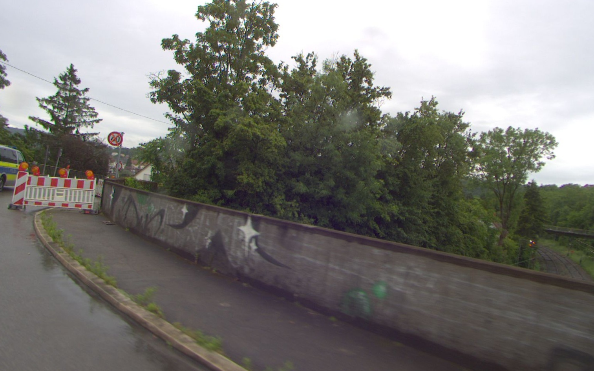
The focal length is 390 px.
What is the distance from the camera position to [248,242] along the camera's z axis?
592 cm

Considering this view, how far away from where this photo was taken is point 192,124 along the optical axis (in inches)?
937

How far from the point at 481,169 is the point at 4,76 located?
173ft

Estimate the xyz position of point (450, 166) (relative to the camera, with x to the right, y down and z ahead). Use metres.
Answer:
(13.97, -1.63, 34.83)

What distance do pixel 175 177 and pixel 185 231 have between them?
14901 millimetres

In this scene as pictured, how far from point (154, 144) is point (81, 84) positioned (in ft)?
110

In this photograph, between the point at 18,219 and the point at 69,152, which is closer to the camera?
the point at 18,219

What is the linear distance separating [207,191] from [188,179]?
2133 mm

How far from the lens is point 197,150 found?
2244 centimetres

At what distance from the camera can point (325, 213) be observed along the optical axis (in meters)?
21.5

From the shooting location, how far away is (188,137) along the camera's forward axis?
875 inches

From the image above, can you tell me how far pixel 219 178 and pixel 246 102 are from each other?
4.09 metres

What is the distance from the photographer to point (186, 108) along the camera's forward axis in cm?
2254

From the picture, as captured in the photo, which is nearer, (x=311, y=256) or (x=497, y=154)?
(x=311, y=256)

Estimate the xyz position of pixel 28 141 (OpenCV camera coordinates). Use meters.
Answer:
(-27.99, -4.36, 41.44)

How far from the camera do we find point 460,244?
35.8 meters

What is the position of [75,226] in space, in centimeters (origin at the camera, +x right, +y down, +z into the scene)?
(-545, 98, 971)

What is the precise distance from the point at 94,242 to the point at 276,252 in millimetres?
4549

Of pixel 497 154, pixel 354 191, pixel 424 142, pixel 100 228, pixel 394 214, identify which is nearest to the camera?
pixel 100 228

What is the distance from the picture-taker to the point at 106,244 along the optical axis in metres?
7.79

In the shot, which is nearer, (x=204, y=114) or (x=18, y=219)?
(x=18, y=219)

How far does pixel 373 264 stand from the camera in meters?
4.38

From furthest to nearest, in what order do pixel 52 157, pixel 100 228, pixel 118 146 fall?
pixel 52 157
pixel 118 146
pixel 100 228
